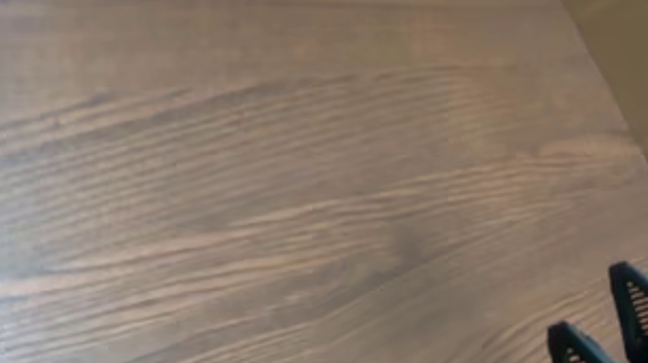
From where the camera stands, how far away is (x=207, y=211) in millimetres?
539

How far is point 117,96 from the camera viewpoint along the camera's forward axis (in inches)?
20.86

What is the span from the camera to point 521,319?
0.707m

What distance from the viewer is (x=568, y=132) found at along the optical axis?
0.907m

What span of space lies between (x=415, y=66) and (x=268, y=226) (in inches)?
11.62

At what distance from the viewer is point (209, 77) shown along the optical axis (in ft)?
1.935

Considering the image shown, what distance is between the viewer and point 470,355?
64.5 centimetres

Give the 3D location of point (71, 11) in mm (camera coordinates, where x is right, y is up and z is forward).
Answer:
(-200, 134, 534)

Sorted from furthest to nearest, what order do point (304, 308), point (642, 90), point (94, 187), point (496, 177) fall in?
point (642, 90) → point (496, 177) → point (304, 308) → point (94, 187)

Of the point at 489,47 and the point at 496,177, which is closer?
the point at 496,177

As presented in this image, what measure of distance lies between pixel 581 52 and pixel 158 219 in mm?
751

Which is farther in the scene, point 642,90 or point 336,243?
point 642,90

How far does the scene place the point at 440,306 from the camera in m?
0.647

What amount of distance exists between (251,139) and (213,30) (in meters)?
0.108

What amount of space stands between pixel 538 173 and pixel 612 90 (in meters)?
0.293

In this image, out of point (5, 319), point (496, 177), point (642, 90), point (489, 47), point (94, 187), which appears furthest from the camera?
point (642, 90)

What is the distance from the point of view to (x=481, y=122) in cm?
79.9

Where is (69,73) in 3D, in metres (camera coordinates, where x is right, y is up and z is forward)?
(-0.192, 0.082, 0.513)

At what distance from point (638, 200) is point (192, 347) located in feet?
2.273

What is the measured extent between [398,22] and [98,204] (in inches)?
16.93

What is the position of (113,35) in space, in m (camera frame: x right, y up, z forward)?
(-0.170, 0.119, 0.548)

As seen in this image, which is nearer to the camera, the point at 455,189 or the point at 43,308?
the point at 43,308

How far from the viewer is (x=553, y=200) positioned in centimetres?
82.3
